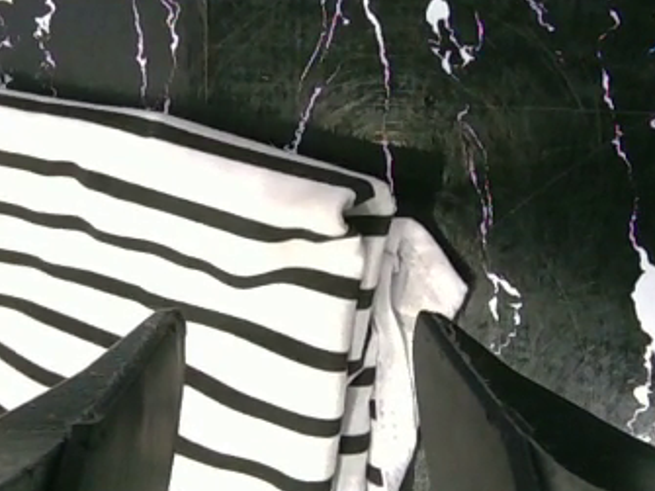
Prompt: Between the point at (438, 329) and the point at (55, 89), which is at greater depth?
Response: The point at (55, 89)

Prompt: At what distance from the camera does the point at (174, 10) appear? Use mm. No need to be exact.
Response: Roughly 219 millimetres

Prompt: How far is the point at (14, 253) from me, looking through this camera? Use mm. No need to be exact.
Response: Roughly 242 millimetres

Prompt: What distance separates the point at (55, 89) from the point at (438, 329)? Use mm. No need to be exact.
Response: Roughly 167 millimetres

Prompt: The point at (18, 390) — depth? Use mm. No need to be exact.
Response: Roughly 257 millimetres

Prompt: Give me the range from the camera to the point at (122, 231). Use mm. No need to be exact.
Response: Roughly 216 millimetres

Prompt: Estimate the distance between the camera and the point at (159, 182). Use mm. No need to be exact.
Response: Roughly 204 millimetres

